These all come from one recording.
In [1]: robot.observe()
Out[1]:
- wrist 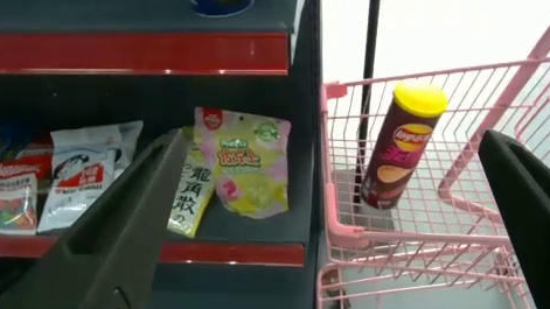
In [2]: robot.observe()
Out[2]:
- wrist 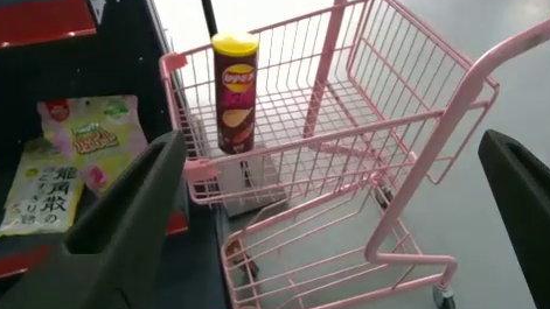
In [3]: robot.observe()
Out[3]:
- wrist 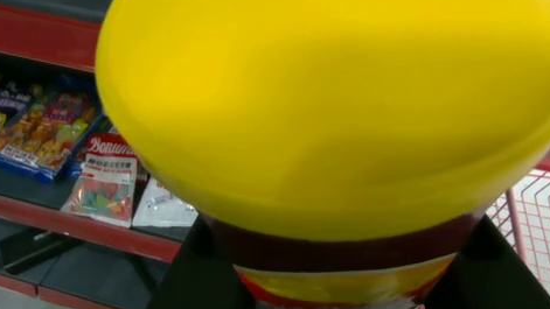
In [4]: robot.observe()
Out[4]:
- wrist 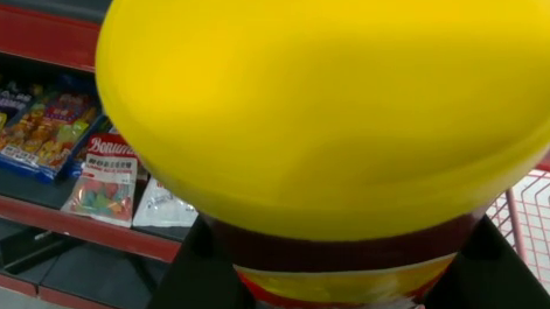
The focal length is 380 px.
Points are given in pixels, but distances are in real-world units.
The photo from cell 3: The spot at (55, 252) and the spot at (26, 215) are 15.8 inches apart.
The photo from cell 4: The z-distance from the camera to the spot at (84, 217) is 26.6 inches.
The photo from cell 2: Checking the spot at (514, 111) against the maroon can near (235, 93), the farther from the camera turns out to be the spot at (514, 111).
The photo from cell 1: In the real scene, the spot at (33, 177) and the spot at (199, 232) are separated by 13.9 inches, point to point.
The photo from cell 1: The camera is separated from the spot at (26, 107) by 35.8 inches.
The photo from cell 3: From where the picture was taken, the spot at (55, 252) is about 41.3 inches away.
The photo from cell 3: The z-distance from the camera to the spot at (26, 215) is 27.8 inches.
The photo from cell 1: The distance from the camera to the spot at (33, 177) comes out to 30.8 inches.
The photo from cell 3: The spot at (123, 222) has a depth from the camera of 26.3 inches.
